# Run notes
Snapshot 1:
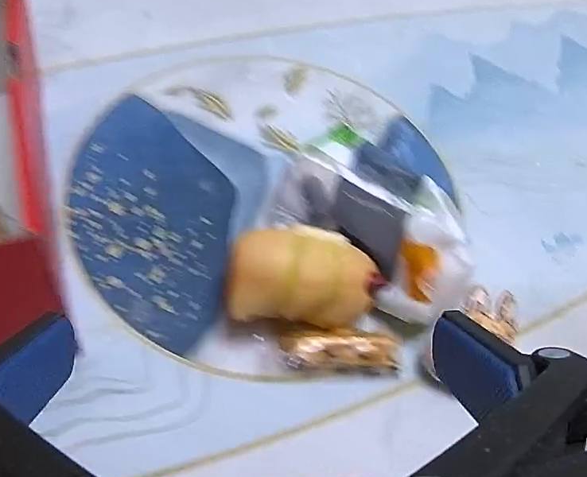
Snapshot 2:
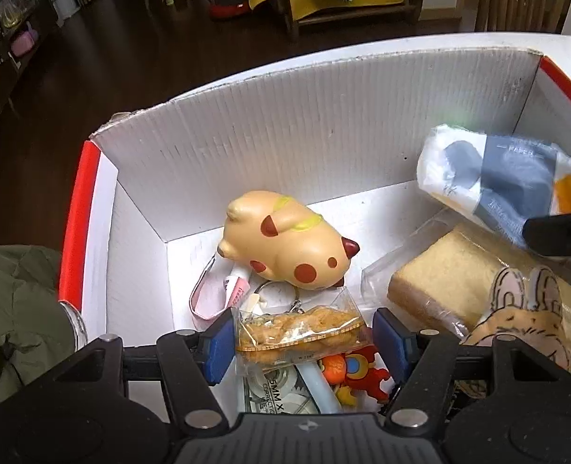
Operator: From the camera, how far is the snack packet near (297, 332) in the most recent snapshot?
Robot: 0.136 m
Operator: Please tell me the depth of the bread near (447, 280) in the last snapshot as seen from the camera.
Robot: 0.162 m
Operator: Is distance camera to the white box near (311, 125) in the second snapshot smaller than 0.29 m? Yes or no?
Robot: Yes
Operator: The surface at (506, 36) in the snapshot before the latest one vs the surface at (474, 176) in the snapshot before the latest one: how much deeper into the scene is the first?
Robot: 0.111 m
